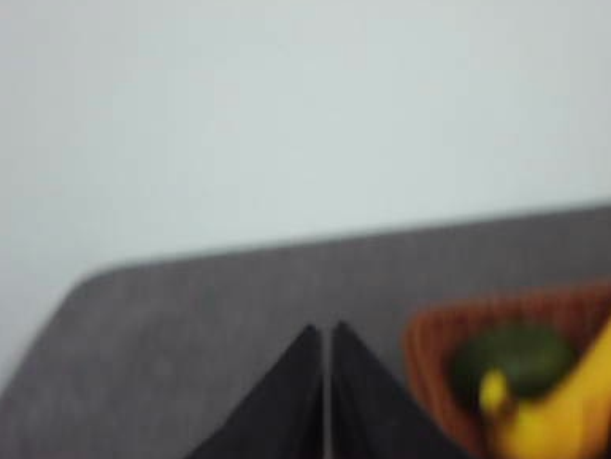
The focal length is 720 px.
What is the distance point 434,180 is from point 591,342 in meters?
0.290

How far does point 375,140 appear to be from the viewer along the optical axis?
2.381 ft

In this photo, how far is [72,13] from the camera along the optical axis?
0.665m

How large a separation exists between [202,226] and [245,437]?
686 mm

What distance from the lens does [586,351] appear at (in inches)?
19.36

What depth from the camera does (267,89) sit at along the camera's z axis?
2.299 feet

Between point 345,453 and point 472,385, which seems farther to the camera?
point 472,385

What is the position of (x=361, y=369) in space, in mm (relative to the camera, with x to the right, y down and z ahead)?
(8, 20, 105)

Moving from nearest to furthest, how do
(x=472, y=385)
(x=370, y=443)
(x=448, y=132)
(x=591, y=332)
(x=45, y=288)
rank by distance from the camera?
1. (x=370, y=443)
2. (x=472, y=385)
3. (x=591, y=332)
4. (x=448, y=132)
5. (x=45, y=288)

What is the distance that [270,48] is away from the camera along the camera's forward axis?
683mm

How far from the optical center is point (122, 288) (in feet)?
2.457

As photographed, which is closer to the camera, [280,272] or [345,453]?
[345,453]

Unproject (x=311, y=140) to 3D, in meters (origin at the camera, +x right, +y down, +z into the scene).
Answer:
(0.006, -0.090, 0.725)

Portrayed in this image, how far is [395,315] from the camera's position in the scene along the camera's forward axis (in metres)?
0.625

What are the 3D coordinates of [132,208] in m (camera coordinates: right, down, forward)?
(-0.179, -0.022, 0.754)

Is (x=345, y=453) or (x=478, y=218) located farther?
(x=478, y=218)

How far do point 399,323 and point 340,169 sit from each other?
7.62 inches

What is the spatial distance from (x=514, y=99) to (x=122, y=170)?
402 mm

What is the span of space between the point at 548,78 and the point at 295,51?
0.827 ft

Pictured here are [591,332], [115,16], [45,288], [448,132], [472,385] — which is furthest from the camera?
[45,288]

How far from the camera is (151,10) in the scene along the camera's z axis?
66.5 centimetres

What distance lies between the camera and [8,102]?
0.700 m

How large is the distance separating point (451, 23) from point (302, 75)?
0.500 feet
